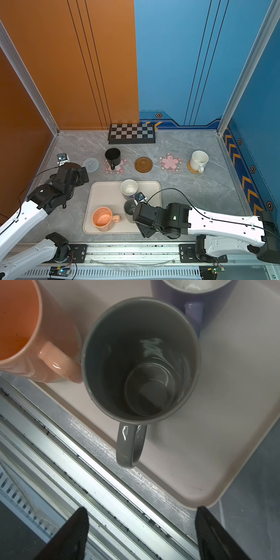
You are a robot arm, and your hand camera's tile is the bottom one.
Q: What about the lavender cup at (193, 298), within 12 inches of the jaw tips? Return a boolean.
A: True
